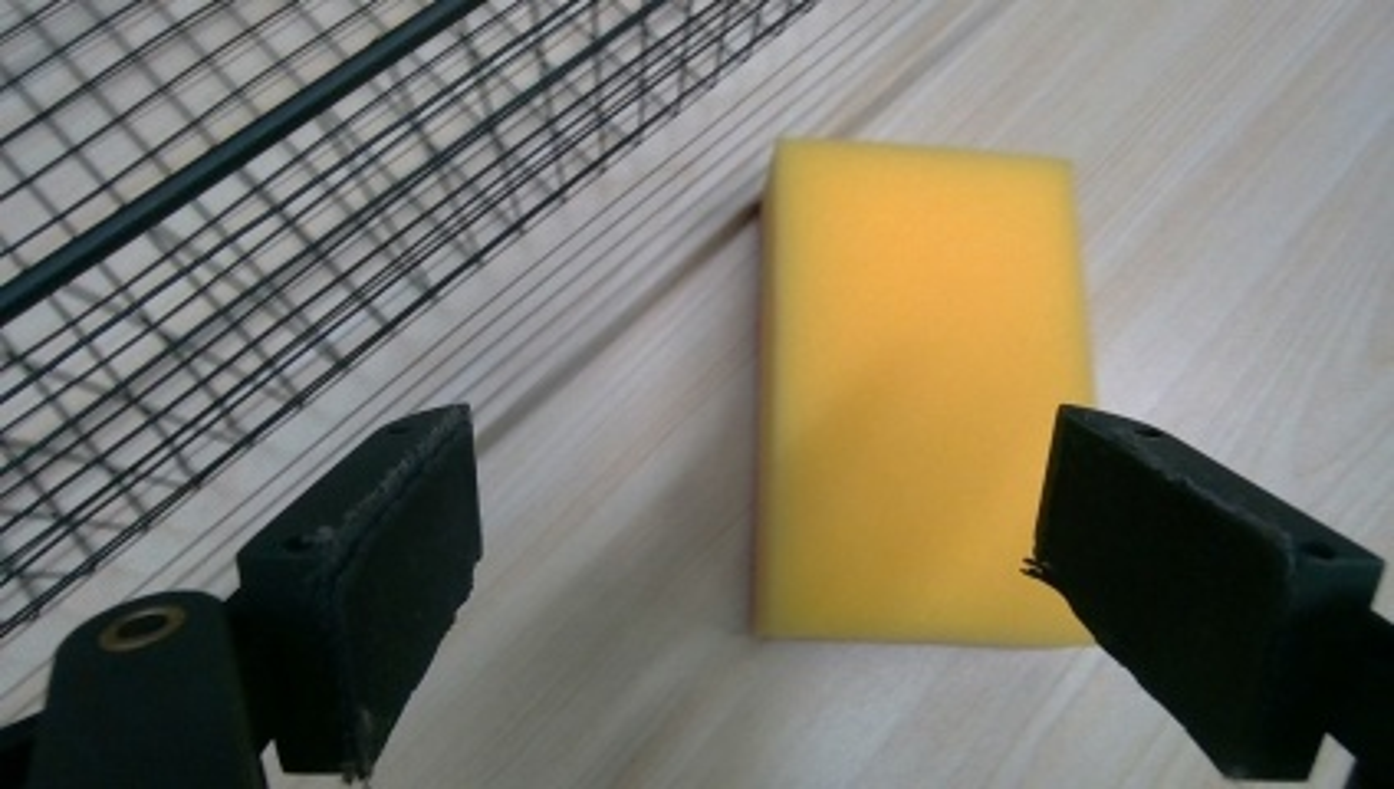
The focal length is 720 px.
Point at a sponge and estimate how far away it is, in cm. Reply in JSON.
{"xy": [925, 333], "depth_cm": 15.3}
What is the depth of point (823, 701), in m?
0.162
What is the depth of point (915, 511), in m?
0.144
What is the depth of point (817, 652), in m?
0.164
